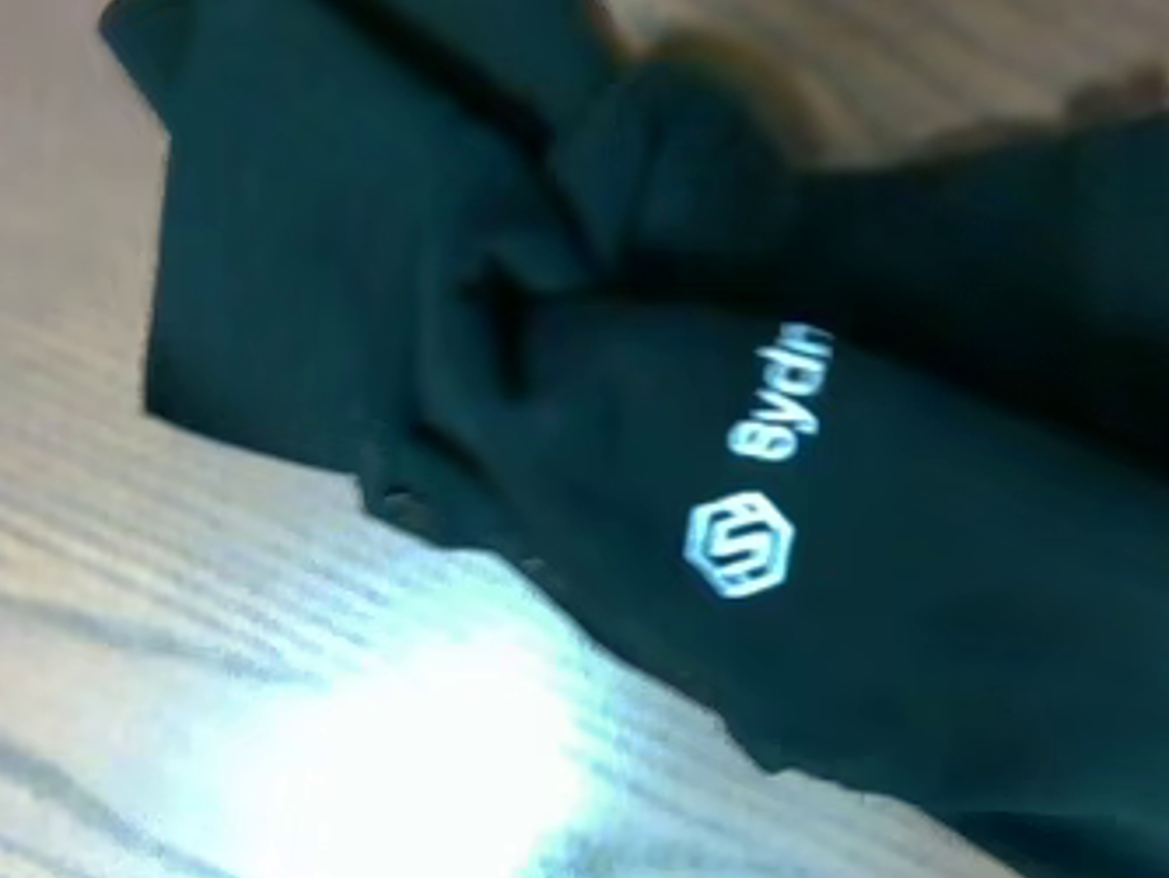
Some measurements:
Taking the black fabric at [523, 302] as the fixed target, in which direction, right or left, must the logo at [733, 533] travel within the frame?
Left.

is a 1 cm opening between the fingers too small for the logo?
Yes.

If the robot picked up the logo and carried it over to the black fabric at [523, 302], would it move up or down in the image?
Up.

